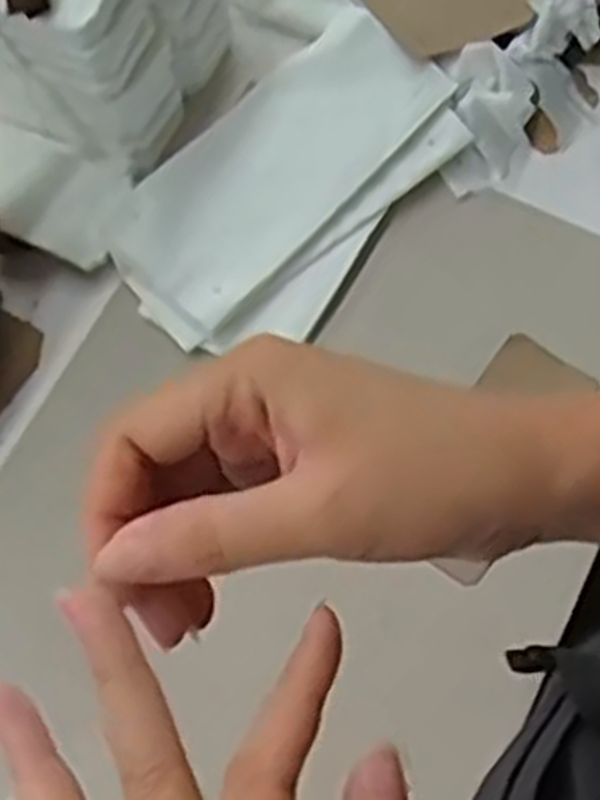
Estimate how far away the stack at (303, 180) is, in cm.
79.4
